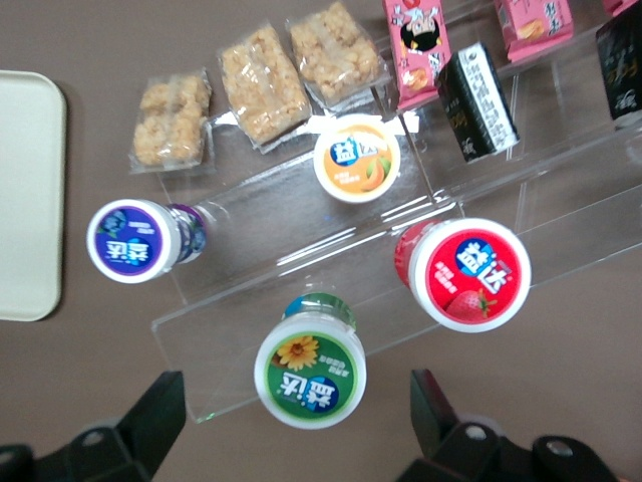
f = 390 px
Would you mind estimating how wide the black packet near <468, 87> is (cm)? Round it. Format: JSON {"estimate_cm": 4}
Report the depth value at the tray near <32, 112>. I need it in cm. Round it. Format: JSON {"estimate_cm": 41}
Length of the black packet near <468, 87> (longest side) (cm)? Round it. Format: JSON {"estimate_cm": 7}
